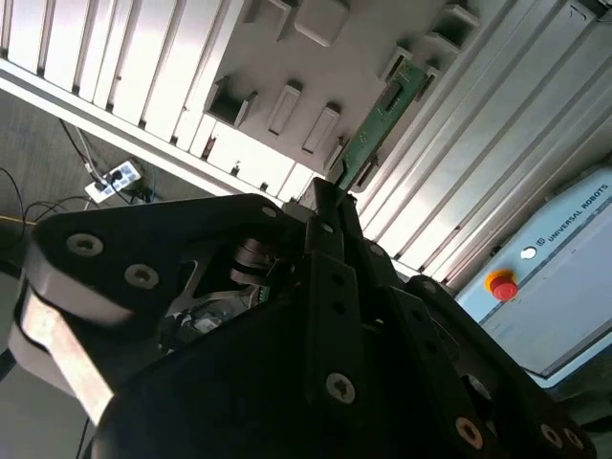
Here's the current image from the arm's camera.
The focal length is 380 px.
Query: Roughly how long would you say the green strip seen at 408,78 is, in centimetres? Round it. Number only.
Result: 6
